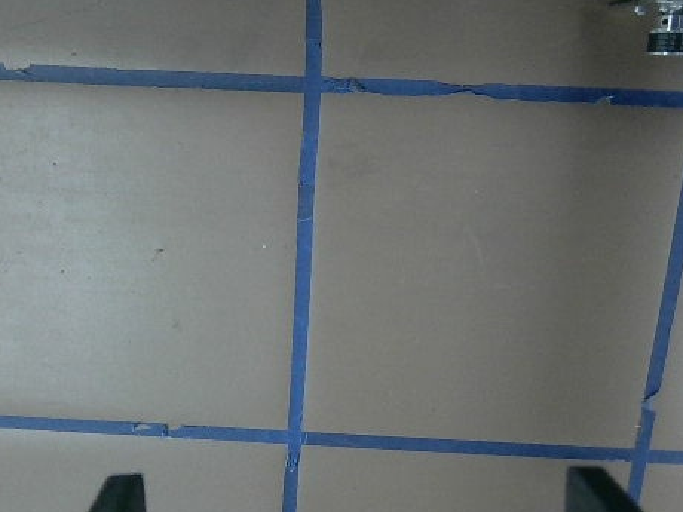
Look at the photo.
Tell me the distance between the camera and the surface at (201, 299). Roughly is fine. Tell me briefly.
Roughly 46 cm.

From this vantage point, how far off is the surface at (118, 42)? Roughly is fine. Tell me briefly.
Close to 41 cm.

For this image, determine the depth of the surface at (573, 83). Roughly is fine. Tell me briefly.
Roughly 43 cm from the viewpoint.

the depth at the surface at (238, 435)? Roughly is fine. Answer in a sentence.
I'd say 48 cm.

From the camera, how far is the surface at (158, 60)? Roughly is fine. Answer in a sentence.
The surface at (158, 60) sits about 41 cm away.

